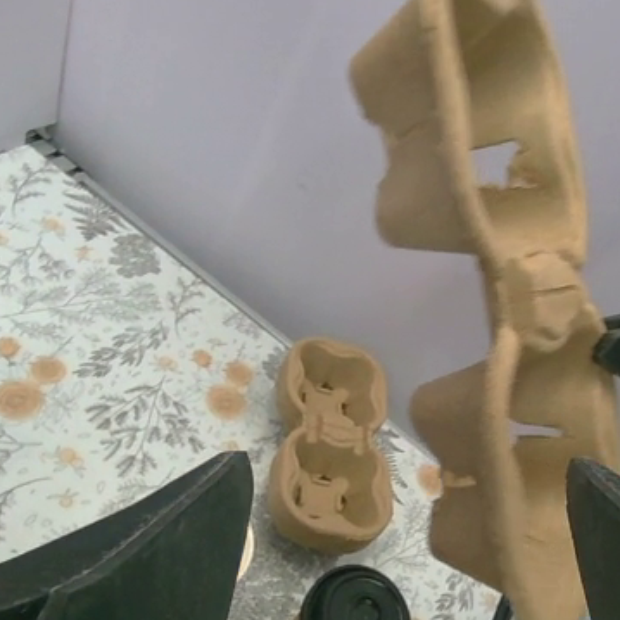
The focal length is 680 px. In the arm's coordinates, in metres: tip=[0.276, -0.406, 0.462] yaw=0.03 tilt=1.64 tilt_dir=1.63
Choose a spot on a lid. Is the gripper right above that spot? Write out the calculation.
Lid: pixel (354, 619)
Going straight down, the gripper lands: below the picture
Gap right in the picture ≈ 0.135 m
Gap up in the picture ≈ 0.128 m
Picture right, in the arm's axes = (cos(yaw), sin(yaw)) = (cos(0.03), sin(0.03)) = (1.000, 0.030)
Picture up, in the arm's axes = (-sin(yaw), cos(yaw)) = (-0.030, 1.000)
Move = gap right × picture right + gap up × picture up = 0.135 × (1.000, 0.030) + 0.128 × (-0.030, 1.000) = (0.131, 0.132) m
Target = tip + move = (0.276, -0.406) + (0.131, 0.132) = (0.407, -0.274) m
Length of the move = √(0.131² + 0.132²) = 0.186 m
Lined up (within 0.02 m)? 0.186 ≥ 0.02, so no
